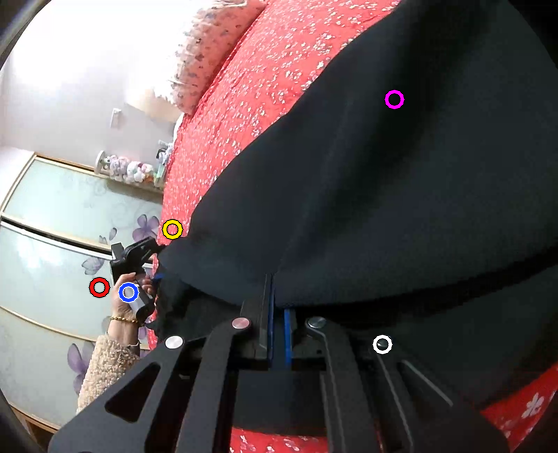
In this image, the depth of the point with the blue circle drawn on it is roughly 30.4 centimetres.
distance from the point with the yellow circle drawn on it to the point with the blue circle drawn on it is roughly 28.9 centimetres
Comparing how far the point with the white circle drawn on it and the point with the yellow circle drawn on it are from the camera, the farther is the point with the yellow circle drawn on it.
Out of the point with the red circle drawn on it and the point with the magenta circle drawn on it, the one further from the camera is the point with the red circle drawn on it.
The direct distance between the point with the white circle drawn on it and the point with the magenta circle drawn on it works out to 11.4 centimetres.
